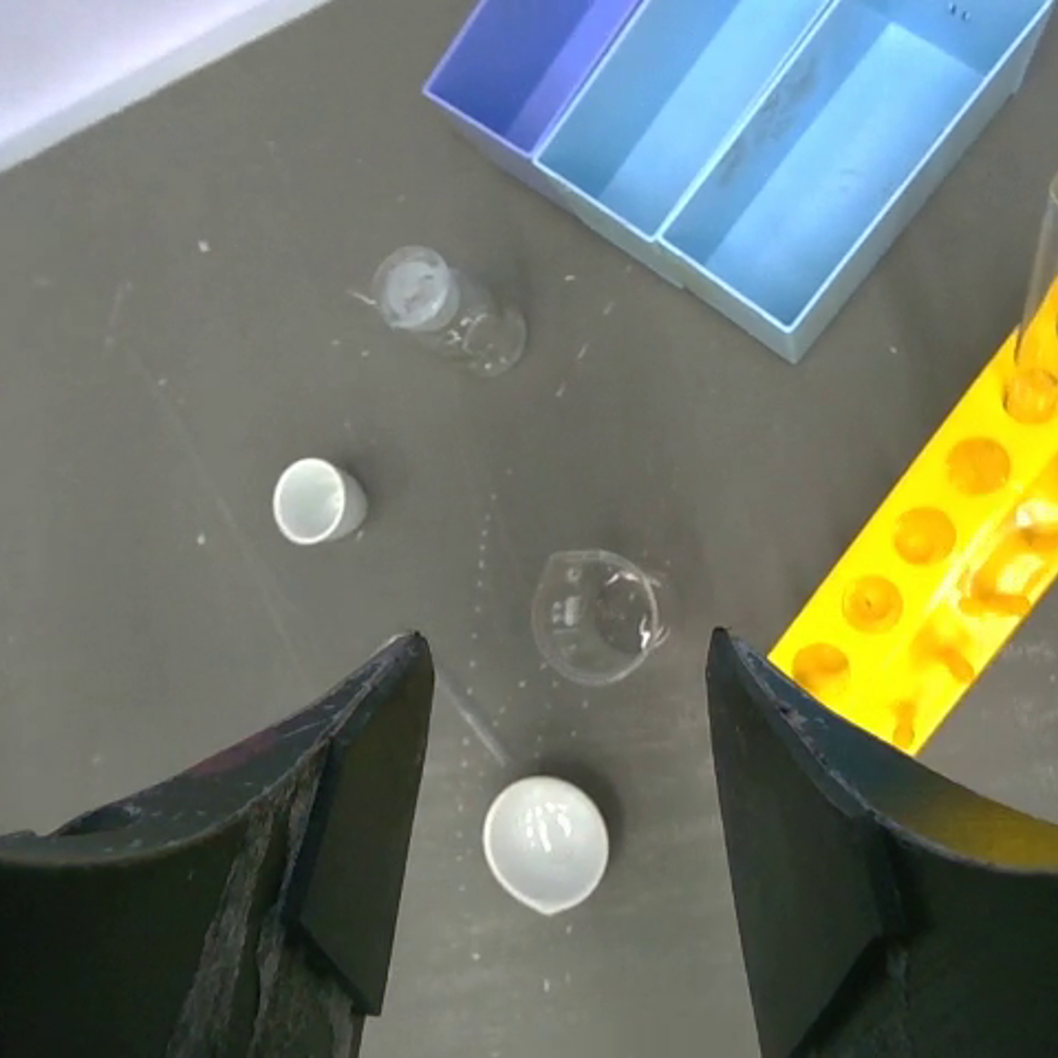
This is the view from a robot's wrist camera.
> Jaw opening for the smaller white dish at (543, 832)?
6.5 cm
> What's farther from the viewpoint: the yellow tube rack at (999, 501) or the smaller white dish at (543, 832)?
the smaller white dish
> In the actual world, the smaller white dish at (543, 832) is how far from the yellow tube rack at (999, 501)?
26.9 cm
